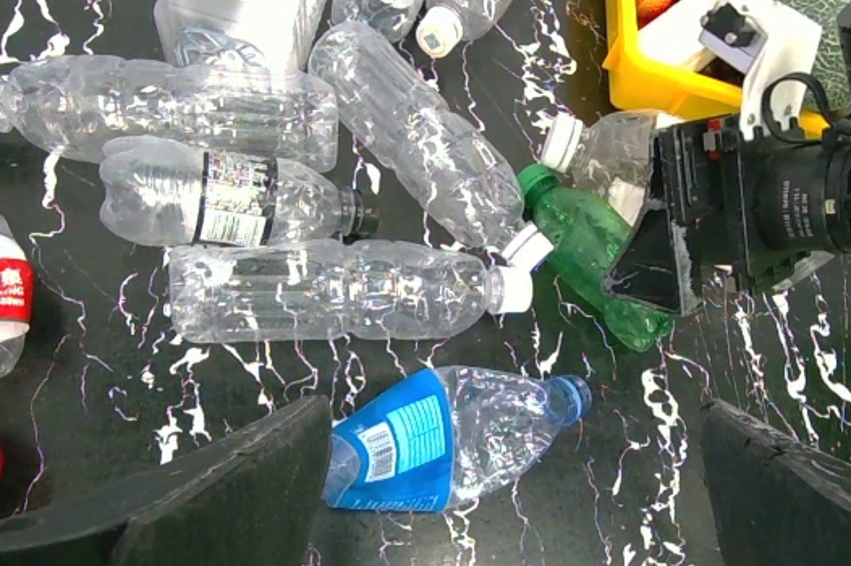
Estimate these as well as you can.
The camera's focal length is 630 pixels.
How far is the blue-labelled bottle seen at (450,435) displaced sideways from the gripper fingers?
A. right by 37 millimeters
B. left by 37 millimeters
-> B. left by 37 millimeters
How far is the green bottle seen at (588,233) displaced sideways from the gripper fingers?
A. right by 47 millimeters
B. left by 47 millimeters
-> A. right by 47 millimeters
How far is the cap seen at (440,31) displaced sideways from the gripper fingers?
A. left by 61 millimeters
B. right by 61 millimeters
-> A. left by 61 millimeters
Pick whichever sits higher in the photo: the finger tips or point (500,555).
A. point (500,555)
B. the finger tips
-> B. the finger tips
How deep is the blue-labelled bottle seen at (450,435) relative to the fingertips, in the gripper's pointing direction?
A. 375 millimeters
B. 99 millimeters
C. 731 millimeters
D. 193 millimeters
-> B. 99 millimeters
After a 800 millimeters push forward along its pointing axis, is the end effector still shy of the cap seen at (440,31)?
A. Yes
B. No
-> B. No
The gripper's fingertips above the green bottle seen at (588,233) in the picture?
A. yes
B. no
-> B. no
